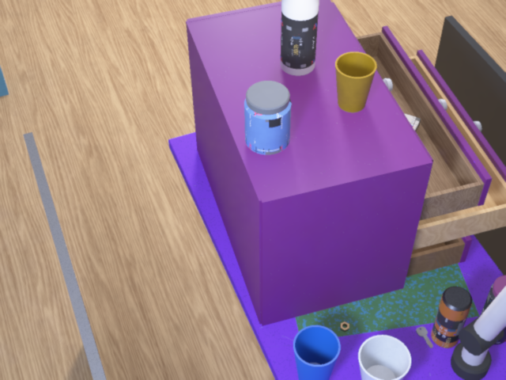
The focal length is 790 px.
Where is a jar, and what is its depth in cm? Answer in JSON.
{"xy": [267, 117], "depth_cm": 125.6}
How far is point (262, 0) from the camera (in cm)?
343.9
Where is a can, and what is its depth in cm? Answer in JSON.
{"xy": [451, 317], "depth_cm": 140.8}
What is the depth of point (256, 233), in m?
1.34
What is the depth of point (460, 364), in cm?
142.7
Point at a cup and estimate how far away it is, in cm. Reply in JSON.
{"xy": [354, 87], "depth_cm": 133.7}
